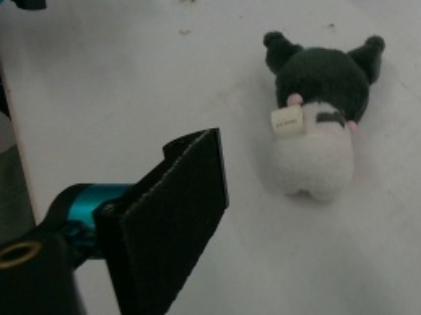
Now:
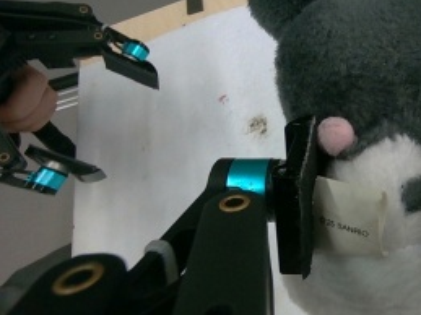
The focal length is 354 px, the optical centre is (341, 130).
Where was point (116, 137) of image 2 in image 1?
[40, 25]
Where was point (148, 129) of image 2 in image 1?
[75, 15]
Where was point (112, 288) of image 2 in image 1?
on the gripper
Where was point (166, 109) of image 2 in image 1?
[92, 0]
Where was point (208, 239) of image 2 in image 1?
on the gripper
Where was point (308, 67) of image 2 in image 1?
moved
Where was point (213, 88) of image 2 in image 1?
out of view
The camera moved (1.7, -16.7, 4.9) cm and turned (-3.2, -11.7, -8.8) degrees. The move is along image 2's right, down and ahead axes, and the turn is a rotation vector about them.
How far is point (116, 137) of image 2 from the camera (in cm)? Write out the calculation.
Match in image 1: (40, 25)
Lens distortion: small
Without the rotation = (40, 25) rotated by (3.2, 11.7, 8.8) degrees = (161, -17)
Parallax in y = -17 - 137 = -154 px
Pixels from centre = -17 - 130 = -147 px
Depth = (focal length * move down - pixels from centre * move ahead) / parallax = (354 * (-16.7) - (-147) * 4.9) / (-154) = (-5911.8 - (-720.3)) / (-154) = -5191.5 / (-154) = 33.7 cm
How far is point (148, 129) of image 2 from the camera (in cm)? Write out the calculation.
Match in image 1: (75, 15)
Lens distortion: small
Without the rotation = (75, 15) rotated by (3.2, 11.7, 8.8) degrees = (189, -24)
Parallax in y = -24 - 129 = -153 px
Pixels from centre = -24 - 130 = -154 px
Depth = (focal length * move down - pixels from centre * move ahead) / parallax = (354 * (-16.7) - (-154) * 4.9) / (-153) = (-5911.8 - (-754.6)) / (-153) = -5157.2 / (-153) = 33.7 cm
